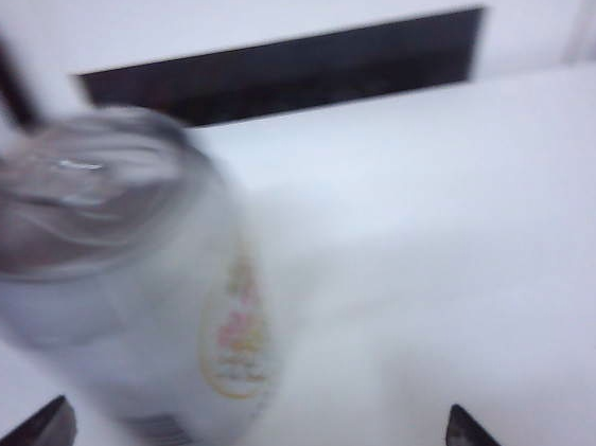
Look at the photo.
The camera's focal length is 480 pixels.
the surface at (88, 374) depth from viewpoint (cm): 11.3
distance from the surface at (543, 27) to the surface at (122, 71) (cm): 27.6
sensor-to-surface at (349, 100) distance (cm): 33.9
